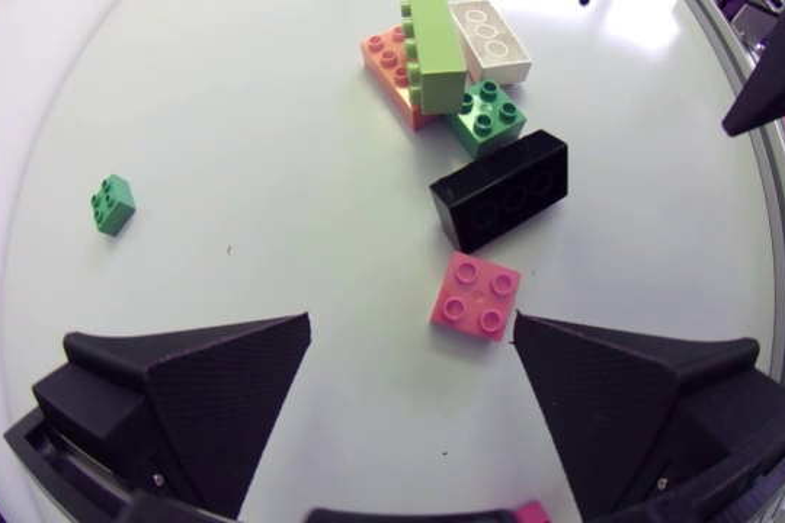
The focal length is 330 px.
the small red brick at <476, 295> width: 3 centimetres
distance the small red brick at <476, 295> to the black brick at <500, 189>: 5 centimetres
